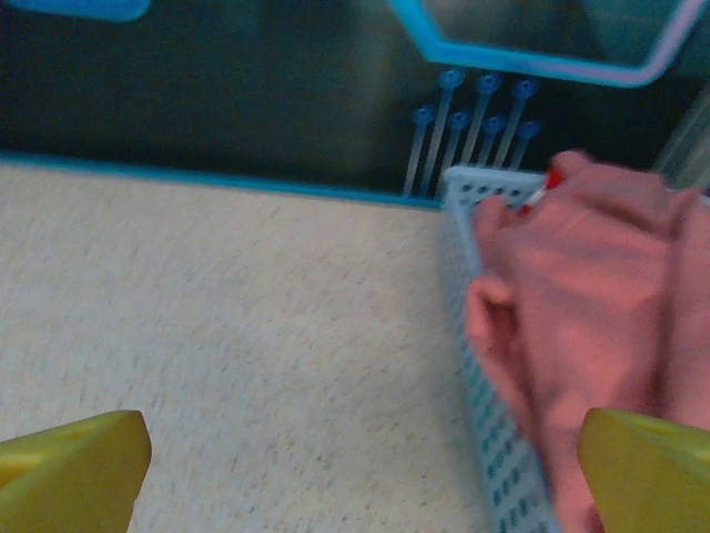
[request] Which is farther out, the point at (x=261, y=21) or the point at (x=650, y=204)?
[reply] point at (x=261, y=21)
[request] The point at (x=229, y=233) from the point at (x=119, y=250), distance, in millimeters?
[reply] 93
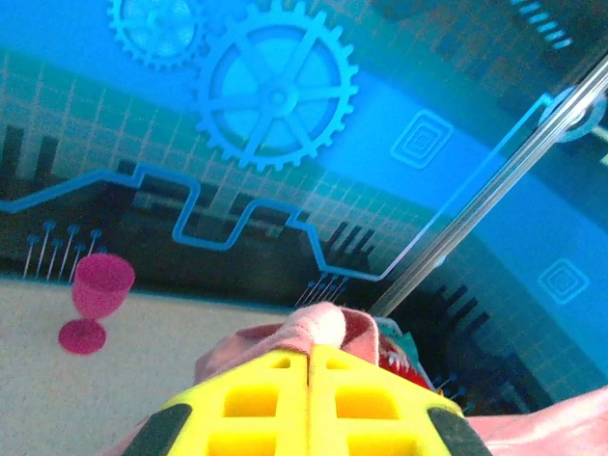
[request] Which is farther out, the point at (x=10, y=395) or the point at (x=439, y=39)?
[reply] point at (x=439, y=39)
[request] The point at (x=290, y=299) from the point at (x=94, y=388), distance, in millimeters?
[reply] 505
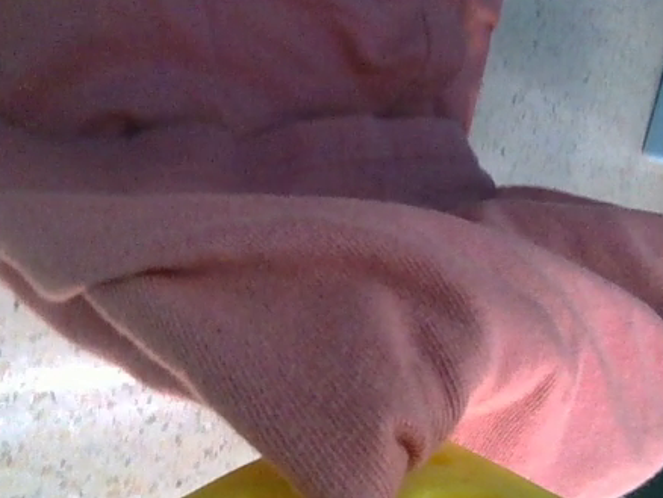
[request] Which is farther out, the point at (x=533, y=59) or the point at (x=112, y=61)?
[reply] point at (x=533, y=59)
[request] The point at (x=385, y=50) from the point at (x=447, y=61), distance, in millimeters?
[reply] 41
